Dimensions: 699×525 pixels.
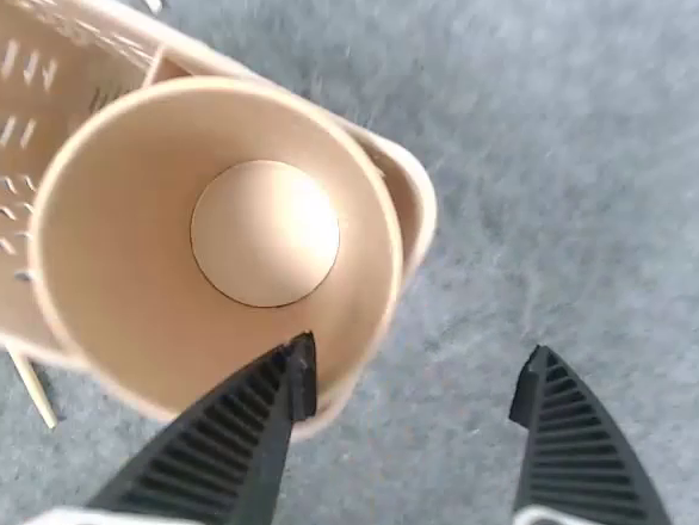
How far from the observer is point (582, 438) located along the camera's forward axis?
0.099 meters

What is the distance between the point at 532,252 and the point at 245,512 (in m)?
0.247

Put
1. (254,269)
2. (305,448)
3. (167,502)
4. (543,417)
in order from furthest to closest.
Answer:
(305,448)
(254,269)
(543,417)
(167,502)

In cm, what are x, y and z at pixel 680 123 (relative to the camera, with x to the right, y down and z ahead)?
(18.3, -7.7, 30.3)

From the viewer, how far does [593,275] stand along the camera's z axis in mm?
302

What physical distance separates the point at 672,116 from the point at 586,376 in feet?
0.497

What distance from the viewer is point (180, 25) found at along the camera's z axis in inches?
10.63

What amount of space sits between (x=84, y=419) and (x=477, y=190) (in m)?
0.234

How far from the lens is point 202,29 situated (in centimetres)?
27.1

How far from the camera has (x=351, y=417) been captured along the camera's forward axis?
290mm

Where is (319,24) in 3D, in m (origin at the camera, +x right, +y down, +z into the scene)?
(-0.016, -0.122, 0.277)

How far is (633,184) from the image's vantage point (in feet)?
0.989

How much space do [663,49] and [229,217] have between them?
25.3 centimetres

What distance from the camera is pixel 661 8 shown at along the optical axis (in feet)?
0.976

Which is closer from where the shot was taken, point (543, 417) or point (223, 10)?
point (543, 417)

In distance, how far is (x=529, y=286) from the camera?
0.298 metres

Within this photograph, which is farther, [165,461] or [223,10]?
[223,10]

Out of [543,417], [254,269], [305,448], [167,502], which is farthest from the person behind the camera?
[305,448]

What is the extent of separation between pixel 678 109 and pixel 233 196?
248mm

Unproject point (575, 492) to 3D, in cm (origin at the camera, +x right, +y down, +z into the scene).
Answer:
(3.6, 3.7, 8.8)

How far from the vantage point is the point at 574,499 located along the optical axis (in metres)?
0.087

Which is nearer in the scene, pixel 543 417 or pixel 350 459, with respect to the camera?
pixel 543 417
